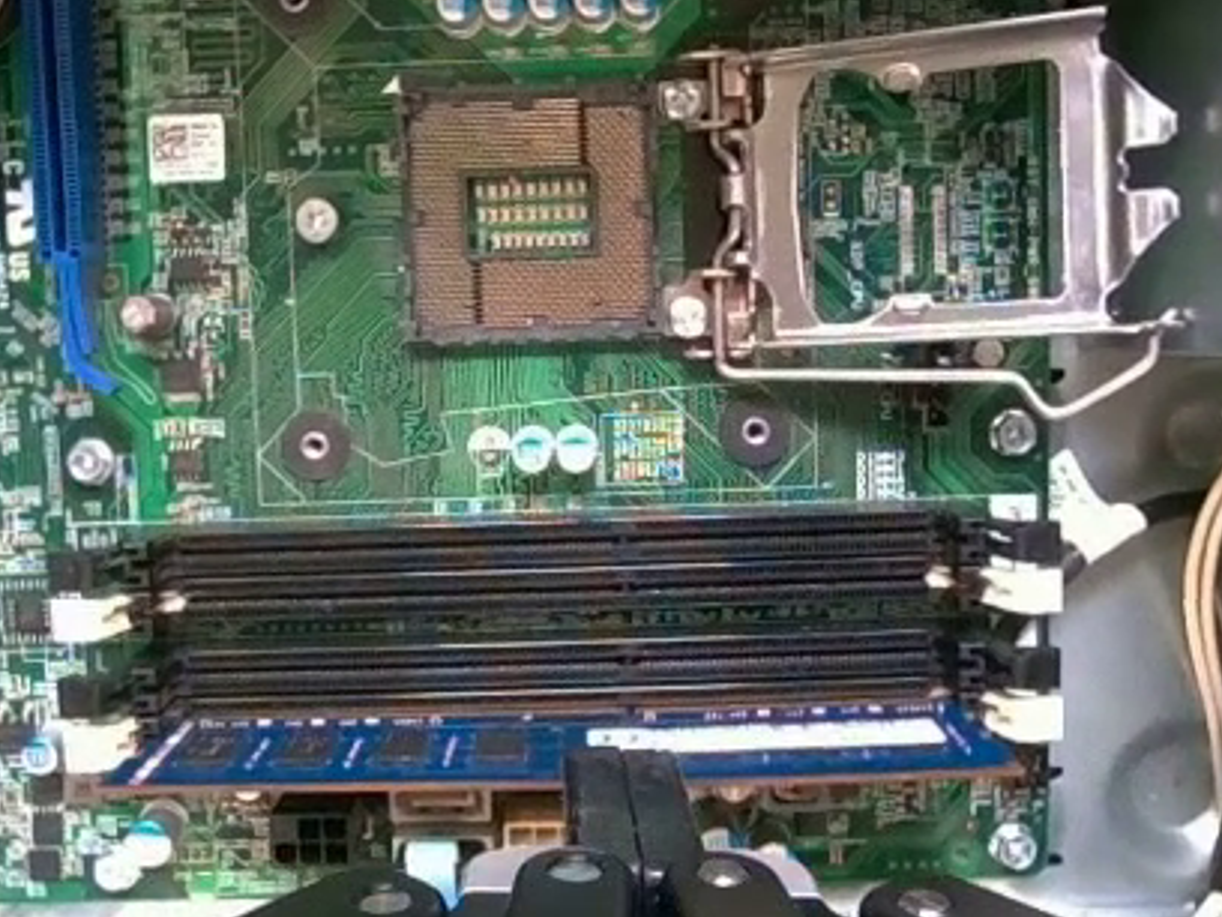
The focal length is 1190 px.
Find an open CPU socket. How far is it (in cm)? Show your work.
Location: (531, 214)
Opposite edges: (530, 88), (530, 340)
Apparent size = 340 - 88 = 252 px
Real size ≈ 4.2 cm
Depth = focal length * real size / apparent size = 1190 * 4.2 / 252 = 19.8 cm
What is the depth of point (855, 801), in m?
0.206
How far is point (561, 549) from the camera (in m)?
0.199
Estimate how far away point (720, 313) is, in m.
0.195
